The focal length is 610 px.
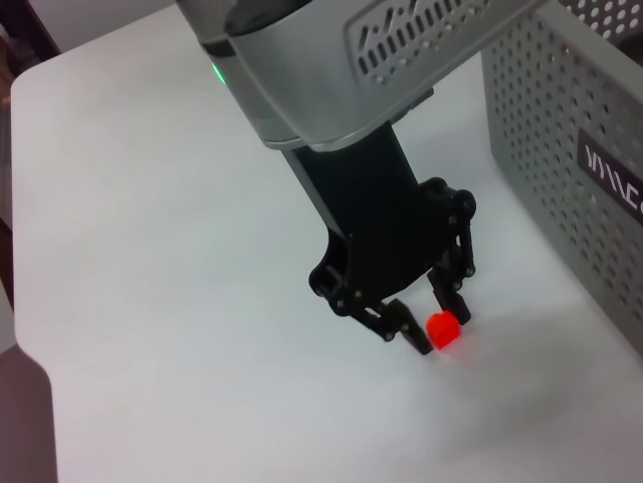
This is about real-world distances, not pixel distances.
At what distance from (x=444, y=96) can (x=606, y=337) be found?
23.6cm

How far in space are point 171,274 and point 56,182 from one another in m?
0.188

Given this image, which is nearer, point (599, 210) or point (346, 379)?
point (599, 210)

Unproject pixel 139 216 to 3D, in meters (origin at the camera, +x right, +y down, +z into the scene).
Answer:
(-0.150, -0.023, 0.487)

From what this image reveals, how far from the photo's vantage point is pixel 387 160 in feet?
0.712

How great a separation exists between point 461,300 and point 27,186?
0.420 meters

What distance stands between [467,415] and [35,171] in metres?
0.453

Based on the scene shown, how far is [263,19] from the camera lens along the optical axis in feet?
0.478

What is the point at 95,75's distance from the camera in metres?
0.654

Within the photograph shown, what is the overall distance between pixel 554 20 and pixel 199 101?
390 mm

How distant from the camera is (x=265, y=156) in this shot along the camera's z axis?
49.3 centimetres

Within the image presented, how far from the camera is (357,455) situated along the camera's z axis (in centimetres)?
31.6

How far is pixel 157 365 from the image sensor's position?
1.271 feet

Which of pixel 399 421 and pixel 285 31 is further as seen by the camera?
pixel 399 421

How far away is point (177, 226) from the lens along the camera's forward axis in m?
0.467

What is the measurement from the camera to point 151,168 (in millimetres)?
523

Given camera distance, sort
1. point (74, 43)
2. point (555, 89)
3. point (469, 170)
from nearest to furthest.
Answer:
1. point (555, 89)
2. point (469, 170)
3. point (74, 43)

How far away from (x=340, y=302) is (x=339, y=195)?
51mm

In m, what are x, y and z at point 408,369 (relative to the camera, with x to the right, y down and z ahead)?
(0.045, 0.069, 0.339)

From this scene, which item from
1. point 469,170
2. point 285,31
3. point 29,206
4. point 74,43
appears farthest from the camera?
point 74,43

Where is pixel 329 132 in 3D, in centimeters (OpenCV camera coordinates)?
(0.0, -3.0, 16.3)

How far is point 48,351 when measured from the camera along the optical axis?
422mm

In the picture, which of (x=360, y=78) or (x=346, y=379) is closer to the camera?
(x=360, y=78)
